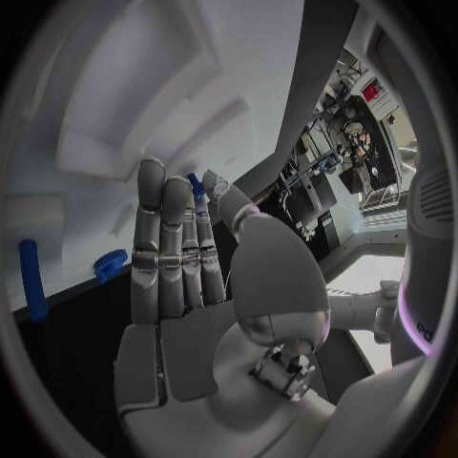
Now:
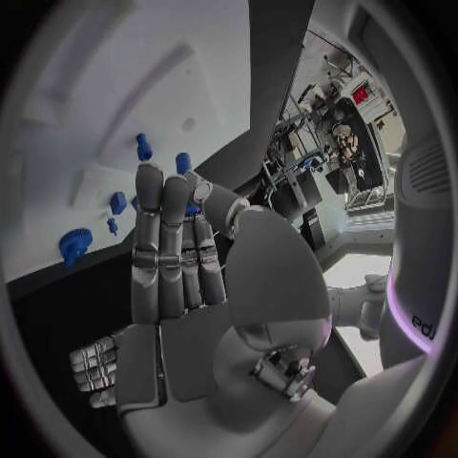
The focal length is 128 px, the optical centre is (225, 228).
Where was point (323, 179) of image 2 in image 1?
[337, 180]
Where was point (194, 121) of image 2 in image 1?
[234, 154]
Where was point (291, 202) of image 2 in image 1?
[306, 206]
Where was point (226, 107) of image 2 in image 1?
[261, 139]
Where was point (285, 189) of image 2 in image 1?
[300, 192]
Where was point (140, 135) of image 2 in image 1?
[191, 174]
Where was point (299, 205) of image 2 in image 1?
[314, 208]
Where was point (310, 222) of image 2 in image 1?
[324, 224]
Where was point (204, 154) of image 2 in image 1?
[235, 176]
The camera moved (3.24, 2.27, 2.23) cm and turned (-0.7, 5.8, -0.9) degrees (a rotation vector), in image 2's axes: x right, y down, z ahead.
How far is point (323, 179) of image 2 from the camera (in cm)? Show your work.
In image 1: (337, 180)
Lens distortion: too large to triangulate
Estimated depth ≈ 242.3 cm
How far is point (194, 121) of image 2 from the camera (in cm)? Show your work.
In image 1: (234, 154)
Lens distortion: too large to triangulate
Estimated depth ≈ 12.3 cm
